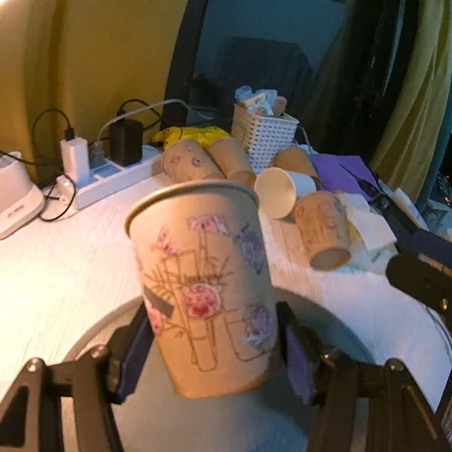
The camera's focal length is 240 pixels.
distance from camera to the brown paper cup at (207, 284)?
The camera is 3.4 inches from the brown paper cup at (207, 284).
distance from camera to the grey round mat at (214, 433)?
The camera is 5.2 inches from the grey round mat at (214, 433).
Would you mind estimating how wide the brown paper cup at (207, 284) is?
2.2 inches wide.
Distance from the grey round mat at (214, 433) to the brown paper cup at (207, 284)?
Close to 5.2 inches.
